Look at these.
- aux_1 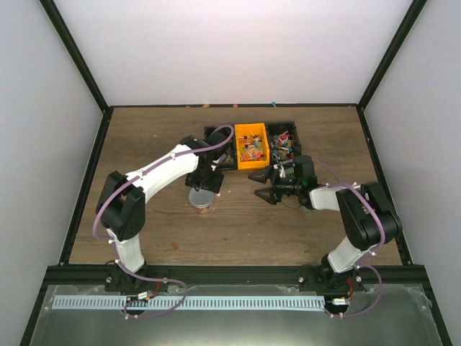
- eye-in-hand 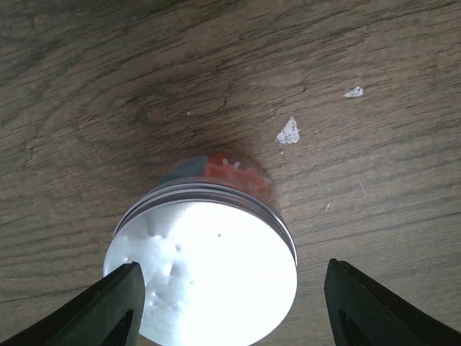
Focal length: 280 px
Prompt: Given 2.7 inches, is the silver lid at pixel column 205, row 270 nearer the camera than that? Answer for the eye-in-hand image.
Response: Nope

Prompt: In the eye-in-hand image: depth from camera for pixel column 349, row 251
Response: Around 7.6 inches

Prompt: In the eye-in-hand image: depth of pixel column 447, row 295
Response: Around 8.1 inches

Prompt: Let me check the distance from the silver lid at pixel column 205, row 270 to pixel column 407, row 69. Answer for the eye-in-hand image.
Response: Around 5.9 inches

